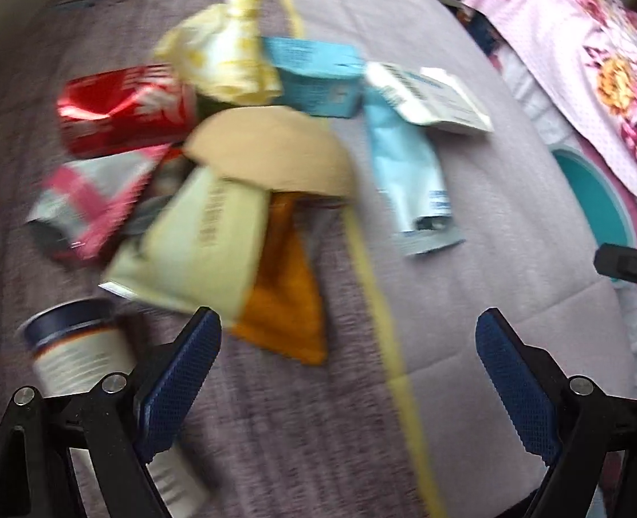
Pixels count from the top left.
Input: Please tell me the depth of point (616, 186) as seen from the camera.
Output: 42.7 centimeters
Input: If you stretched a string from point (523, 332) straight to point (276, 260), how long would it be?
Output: 18.5 centimeters
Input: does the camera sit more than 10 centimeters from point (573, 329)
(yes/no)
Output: Yes
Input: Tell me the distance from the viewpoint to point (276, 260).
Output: 17.3 centimeters
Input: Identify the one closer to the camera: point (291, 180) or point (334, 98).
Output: Point (291, 180)
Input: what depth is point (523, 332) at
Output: 22.3 centimeters
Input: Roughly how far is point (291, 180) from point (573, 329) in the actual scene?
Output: 25.6 centimeters
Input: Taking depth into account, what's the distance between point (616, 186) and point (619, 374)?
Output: 37.8 centimeters
